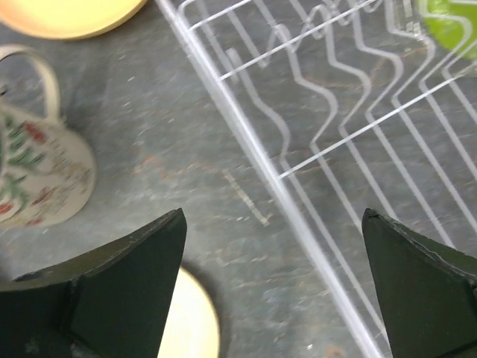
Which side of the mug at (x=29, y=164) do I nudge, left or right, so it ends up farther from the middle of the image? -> Right.
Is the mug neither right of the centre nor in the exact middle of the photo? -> Yes.
